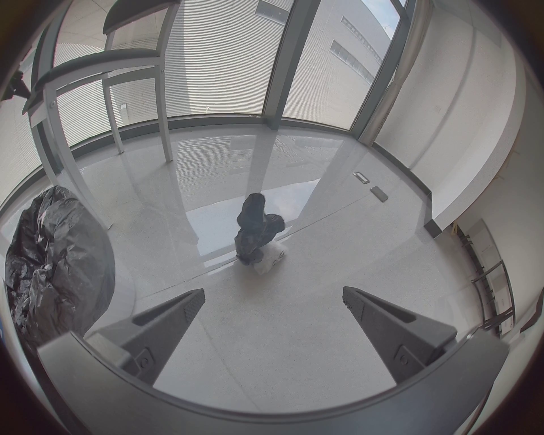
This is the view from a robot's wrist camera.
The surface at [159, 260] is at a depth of 301 mm.
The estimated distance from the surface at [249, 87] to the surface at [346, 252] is 1169 mm.
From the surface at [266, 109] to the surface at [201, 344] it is 1328 mm.
